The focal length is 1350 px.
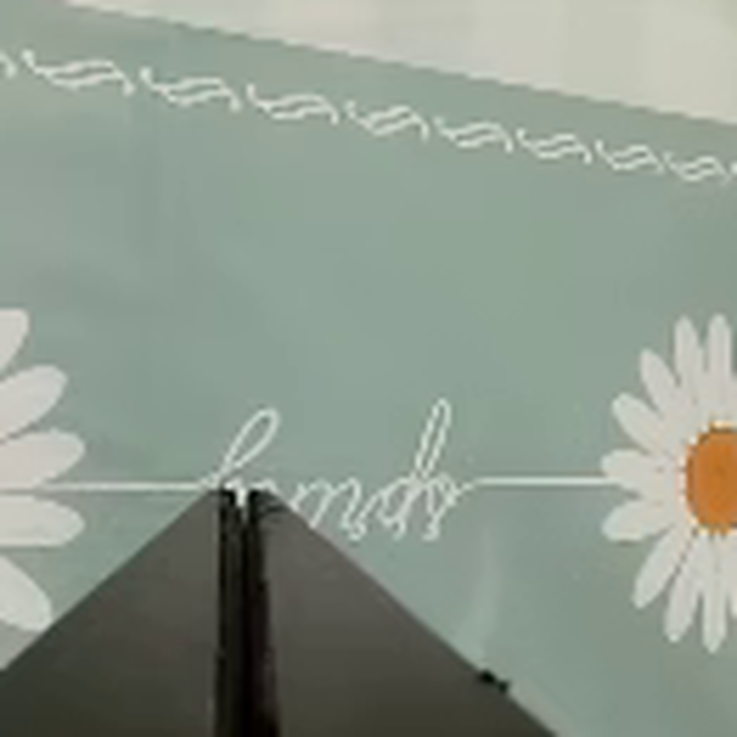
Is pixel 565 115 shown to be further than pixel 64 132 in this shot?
Yes

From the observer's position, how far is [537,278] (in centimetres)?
46.4

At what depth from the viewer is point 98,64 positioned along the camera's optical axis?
37.1 centimetres

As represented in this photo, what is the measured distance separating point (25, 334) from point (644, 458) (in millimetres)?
236

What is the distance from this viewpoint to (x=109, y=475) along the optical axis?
372 mm

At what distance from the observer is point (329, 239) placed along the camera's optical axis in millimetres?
415

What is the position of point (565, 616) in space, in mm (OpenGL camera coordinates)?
(67, -84, -469)

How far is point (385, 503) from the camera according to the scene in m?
0.426

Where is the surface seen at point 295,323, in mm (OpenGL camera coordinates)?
(-22, 14, -408)

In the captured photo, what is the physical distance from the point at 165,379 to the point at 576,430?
15.9 centimetres

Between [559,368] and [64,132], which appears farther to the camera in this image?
[559,368]

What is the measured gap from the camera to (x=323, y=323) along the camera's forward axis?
414mm

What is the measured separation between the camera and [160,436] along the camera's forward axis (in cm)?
38.1

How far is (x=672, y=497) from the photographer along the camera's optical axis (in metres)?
0.500

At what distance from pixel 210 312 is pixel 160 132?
54 millimetres

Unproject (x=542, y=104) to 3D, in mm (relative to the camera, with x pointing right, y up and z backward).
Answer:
(59, 91, -466)

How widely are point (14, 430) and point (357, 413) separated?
11.2cm

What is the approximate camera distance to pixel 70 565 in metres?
0.364

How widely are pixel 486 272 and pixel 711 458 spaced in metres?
0.124

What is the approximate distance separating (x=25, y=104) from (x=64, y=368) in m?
0.073

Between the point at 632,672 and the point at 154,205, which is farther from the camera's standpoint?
the point at 632,672
